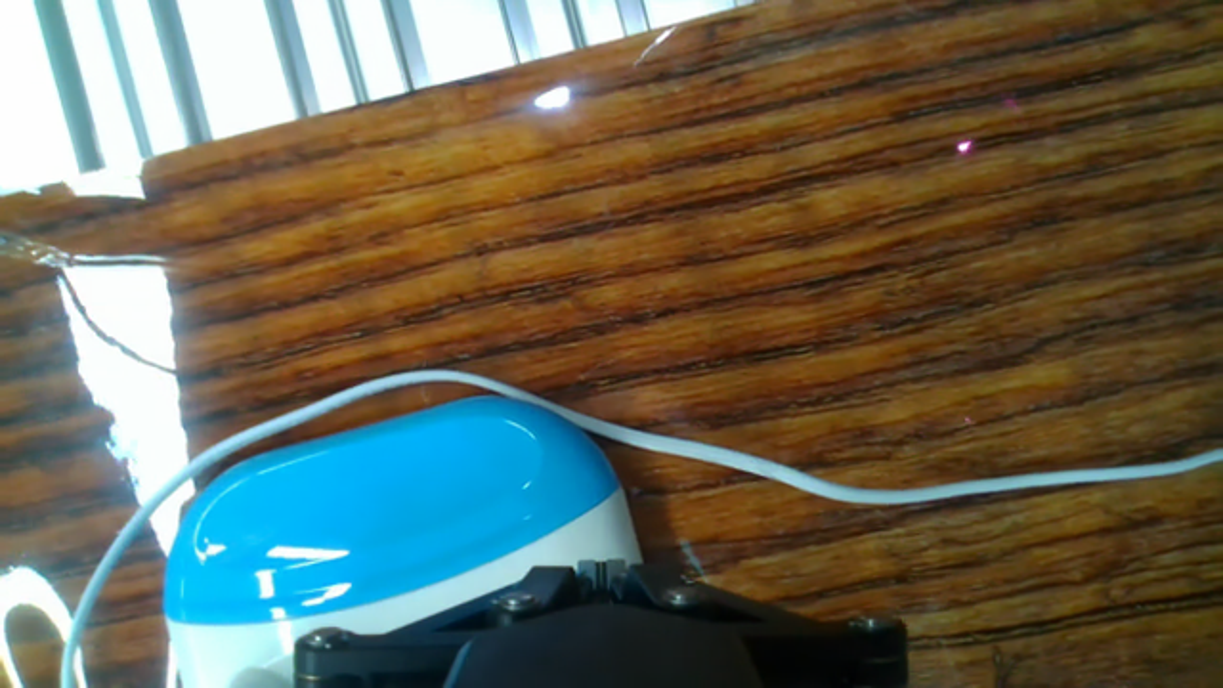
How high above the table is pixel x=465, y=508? It's 3.1cm up.
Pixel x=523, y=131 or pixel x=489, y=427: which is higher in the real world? It's pixel x=489, y=427.
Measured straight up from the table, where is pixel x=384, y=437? Its height is 2.3cm.
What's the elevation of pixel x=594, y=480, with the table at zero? Its height is 2.2cm.
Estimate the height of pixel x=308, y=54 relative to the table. It's 0.0cm up.
